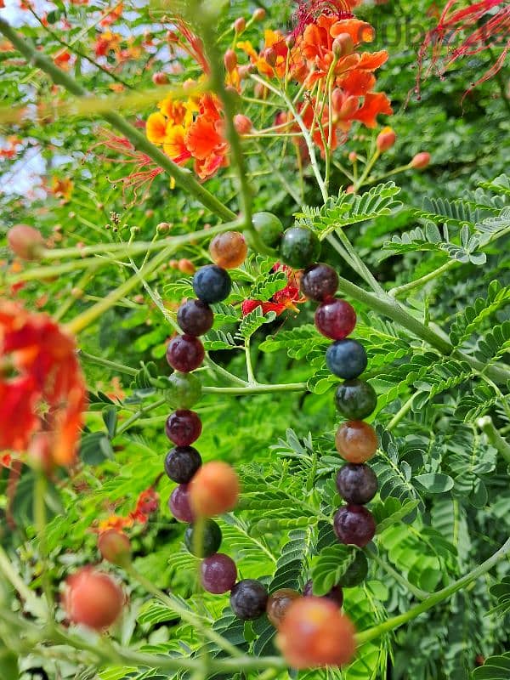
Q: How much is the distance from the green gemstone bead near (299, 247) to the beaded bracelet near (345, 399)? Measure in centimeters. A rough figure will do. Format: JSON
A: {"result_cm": 3}
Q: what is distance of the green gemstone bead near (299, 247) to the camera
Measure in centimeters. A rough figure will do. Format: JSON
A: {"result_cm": 16}
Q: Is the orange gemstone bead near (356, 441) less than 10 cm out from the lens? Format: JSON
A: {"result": false}
